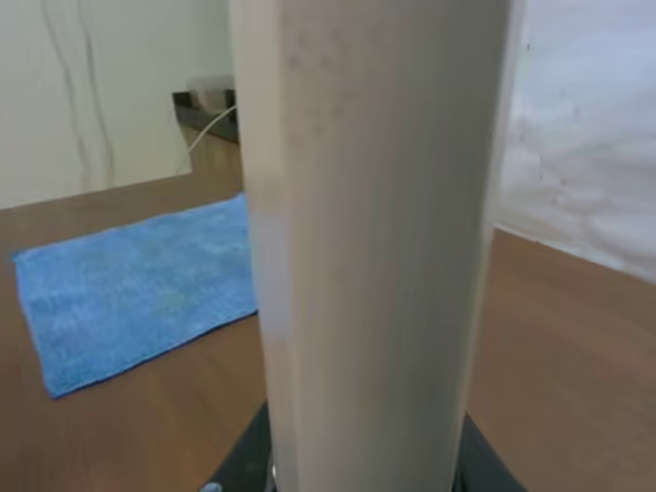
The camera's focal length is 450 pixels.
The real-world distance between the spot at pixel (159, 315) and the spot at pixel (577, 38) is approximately 48 cm.
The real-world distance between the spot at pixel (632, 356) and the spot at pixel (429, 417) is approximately 35 cm.
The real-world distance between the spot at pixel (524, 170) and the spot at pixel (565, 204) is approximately 6 cm.
